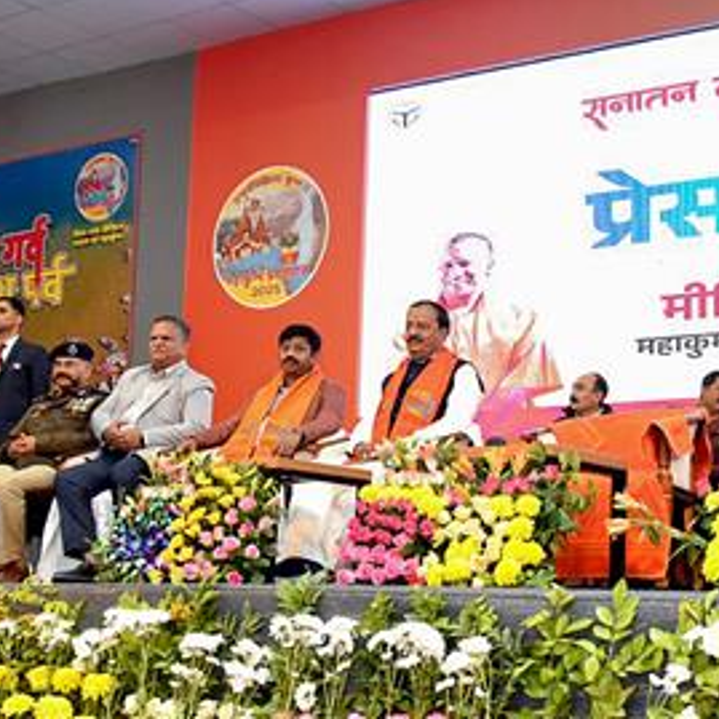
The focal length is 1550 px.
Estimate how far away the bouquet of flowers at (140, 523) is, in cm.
451.2
